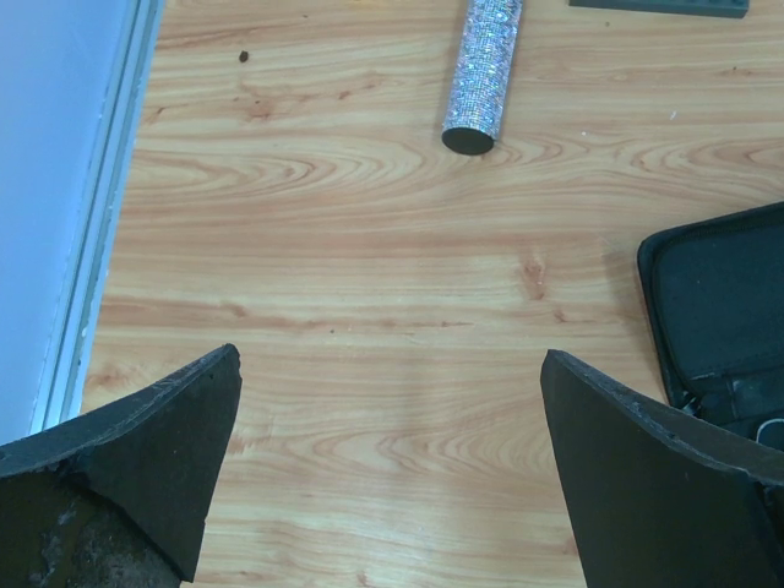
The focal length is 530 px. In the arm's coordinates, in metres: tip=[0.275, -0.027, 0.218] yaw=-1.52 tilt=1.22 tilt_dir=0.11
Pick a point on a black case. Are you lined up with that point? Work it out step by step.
Black case: pixel (773, 281)
Where the gripper would land, going straight down: (439, 427)
Error right in the picture ≈ 0.201 m
Error up in the picture ≈ 0.080 m
Picture right, in the arm's axes = (cos(yaw), sin(yaw)) = (cos(-1.52), sin(-1.52)) = (0.051, -0.999)
Picture up, in the arm's axes = (-sin(yaw), cos(yaw)) = (0.999, 0.051)
Move = error right × picture right + error up × picture up = 0.201 × (0.051, -0.999) + 0.080 × (0.999, 0.051) = (0.090, -0.197) m
New position = tip + move = (0.275, -0.027) + (0.090, -0.197) = (0.365, -0.224) m
Distance to move = √(0.090² + (-0.197)²) = 0.217 m
Lined up (within 0.02 m)? 0.217 ≥ 0.02, so no
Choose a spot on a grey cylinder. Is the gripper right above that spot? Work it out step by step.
Grey cylinder: pixel (478, 86)
Where the gripper would land, going straight down: (439, 427)
Error right in the picture ≈ 0.034 m
Error up in the picture ≈ 0.227 m
Picture right, in the arm's axes = (cos(yaw), sin(yaw)) = (cos(-1.52), sin(-1.52)) = (0.051, -0.999)
Picture up, in the arm's axes = (-sin(yaw), cos(yaw)) = (0.999, 0.051)
Move = error right × picture right + error up × picture up = 0.034 × (0.051, -0.999) + 0.227 × (0.999, 0.051) = (0.229, -0.022) m
New position = tip + move = (0.275, -0.027) + (0.229, -0.022) = (0.504, -0.049) m
Distance to move = √(0.229² + (-0.022)²) = 0.230 m
Lined up (within 0.02 m)? 0.230 ≥ 0.02, so no
